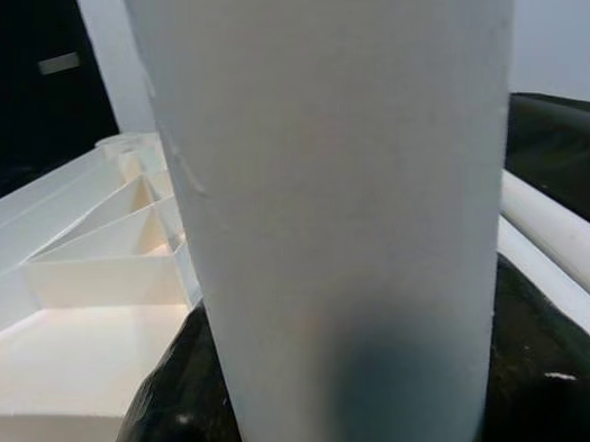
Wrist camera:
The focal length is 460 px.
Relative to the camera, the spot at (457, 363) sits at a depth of 0.056 m.
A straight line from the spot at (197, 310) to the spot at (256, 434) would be 0.020 m long.
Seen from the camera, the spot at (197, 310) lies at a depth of 0.070 m.
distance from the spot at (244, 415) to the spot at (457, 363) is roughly 0.028 m
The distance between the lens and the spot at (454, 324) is 0.055 m.
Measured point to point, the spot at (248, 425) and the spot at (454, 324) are 0.030 m apart.
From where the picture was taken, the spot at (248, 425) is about 0.060 m away.
